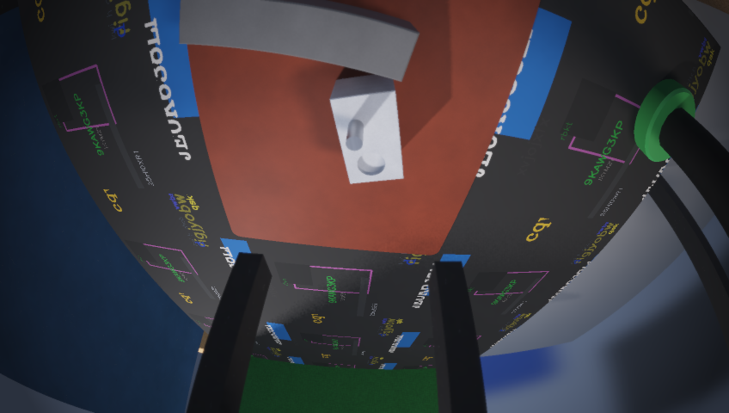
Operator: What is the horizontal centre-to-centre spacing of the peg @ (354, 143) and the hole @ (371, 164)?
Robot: 3.1 centimeters.
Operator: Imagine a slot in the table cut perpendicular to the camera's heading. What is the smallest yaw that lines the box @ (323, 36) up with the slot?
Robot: 15 deg.
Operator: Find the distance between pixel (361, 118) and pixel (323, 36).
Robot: 5.6 centimeters.
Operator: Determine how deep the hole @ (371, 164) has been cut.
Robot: 0.4 centimeters.
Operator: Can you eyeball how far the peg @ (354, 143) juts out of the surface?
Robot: 2.0 centimeters.
